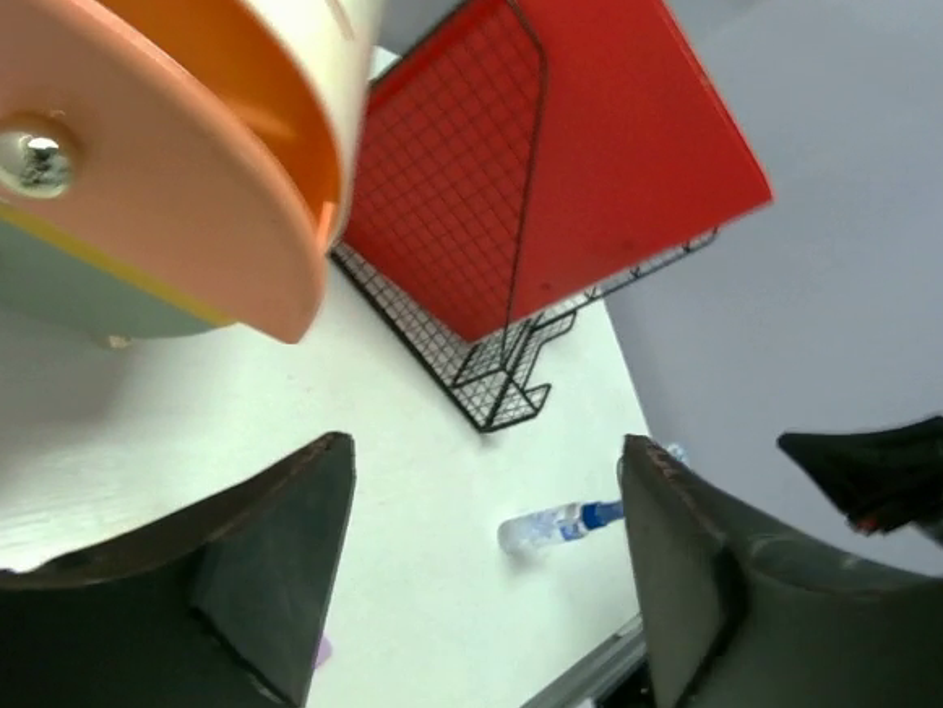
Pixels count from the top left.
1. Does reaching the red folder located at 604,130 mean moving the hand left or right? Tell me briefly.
Right for the red folder located at 604,130.
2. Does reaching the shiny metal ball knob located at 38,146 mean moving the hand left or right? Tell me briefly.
Left for the shiny metal ball knob located at 38,146.
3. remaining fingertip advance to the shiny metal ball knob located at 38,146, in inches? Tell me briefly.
3.0 inches more.
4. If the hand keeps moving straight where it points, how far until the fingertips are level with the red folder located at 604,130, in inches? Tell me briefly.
13.2 inches.
